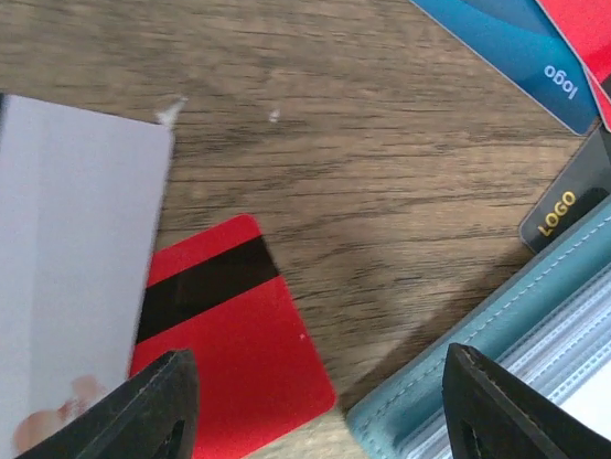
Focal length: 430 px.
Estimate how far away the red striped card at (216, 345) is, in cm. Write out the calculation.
Physical size ≈ 5.4 cm
Edge pixels: (169, 247), (264, 445)
Size in the image = √((264 − 169)² + (445 − 247)²) = 220 px
Depth = focal length × physical size ÷ size in the image = 430 × 5.4 ÷ 220 = 10.6 cm
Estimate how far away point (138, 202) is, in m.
0.10
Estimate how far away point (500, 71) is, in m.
0.12
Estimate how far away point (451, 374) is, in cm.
9.1
